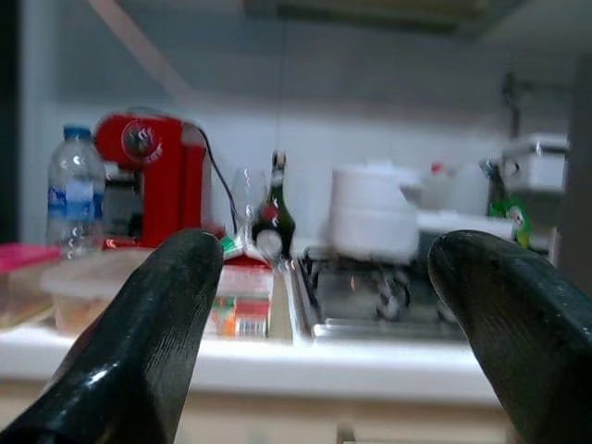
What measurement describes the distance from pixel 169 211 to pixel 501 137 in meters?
0.758

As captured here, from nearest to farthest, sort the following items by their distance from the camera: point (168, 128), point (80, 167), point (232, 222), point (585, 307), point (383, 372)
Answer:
point (585, 307), point (383, 372), point (80, 167), point (168, 128), point (232, 222)

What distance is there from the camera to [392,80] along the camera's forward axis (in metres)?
0.859

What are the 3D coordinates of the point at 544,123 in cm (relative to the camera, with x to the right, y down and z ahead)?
(58.4, -22.3, 87.5)

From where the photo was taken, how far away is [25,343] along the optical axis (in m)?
0.352

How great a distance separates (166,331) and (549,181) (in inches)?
32.82

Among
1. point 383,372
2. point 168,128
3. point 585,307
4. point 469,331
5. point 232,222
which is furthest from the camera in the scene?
point 232,222

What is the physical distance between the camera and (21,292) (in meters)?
0.369

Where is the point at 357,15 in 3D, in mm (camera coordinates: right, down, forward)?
(136, -447, 821)

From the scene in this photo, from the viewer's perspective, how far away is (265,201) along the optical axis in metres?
0.801

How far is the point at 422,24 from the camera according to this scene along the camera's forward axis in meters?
0.839

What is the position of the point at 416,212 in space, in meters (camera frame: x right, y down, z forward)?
(0.223, -0.011, 0.692)

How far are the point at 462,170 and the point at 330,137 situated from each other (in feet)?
0.954

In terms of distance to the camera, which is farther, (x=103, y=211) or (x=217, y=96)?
(x=217, y=96)

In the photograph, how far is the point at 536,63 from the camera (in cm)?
86.9

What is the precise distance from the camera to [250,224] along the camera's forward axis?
80.7 cm

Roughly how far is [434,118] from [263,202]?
44.2 cm

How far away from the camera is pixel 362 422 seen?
0.376 meters

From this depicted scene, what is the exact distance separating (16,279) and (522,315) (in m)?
0.433

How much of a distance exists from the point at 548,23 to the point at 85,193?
3.200ft

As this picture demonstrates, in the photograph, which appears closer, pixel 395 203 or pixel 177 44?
pixel 395 203

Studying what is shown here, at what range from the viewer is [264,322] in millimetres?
390

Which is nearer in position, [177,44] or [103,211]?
[103,211]
